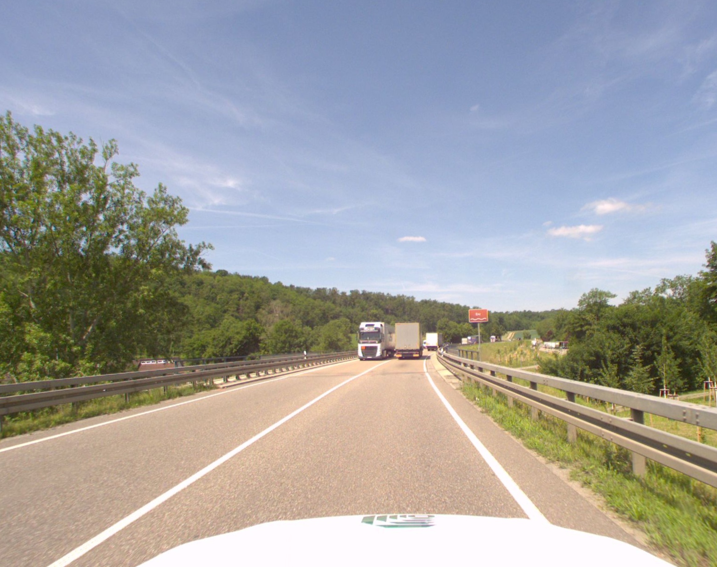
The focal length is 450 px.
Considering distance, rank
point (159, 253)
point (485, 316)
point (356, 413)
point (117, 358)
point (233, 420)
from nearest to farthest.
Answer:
point (233, 420) → point (356, 413) → point (485, 316) → point (117, 358) → point (159, 253)

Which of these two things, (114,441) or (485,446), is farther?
(114,441)

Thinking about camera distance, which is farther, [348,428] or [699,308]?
[699,308]

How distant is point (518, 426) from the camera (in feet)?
23.9

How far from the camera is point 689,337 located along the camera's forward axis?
4611 centimetres

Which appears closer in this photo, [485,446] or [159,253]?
[485,446]

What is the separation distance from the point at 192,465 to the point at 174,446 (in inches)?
62.0

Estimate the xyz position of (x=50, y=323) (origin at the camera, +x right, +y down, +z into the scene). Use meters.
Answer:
(-20.79, 2.86, 32.28)

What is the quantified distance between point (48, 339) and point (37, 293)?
570cm

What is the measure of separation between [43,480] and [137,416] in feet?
16.7

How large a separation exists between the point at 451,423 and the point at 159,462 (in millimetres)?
5063

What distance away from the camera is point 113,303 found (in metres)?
33.1

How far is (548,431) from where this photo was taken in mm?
6945

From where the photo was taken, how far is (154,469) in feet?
18.4

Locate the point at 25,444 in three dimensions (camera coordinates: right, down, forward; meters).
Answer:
(-5.38, 2.61, 7.48)

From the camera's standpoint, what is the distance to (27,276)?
32720 mm

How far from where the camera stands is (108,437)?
7869 mm

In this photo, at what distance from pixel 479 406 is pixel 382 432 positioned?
405cm

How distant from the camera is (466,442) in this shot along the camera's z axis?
21.6 ft

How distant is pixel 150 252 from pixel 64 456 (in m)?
27.9

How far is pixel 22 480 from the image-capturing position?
17.4 ft

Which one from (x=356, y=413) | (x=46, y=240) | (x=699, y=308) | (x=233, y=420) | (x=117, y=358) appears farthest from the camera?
(x=699, y=308)

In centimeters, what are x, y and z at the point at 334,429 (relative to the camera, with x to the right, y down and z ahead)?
(-43, 265, 805)
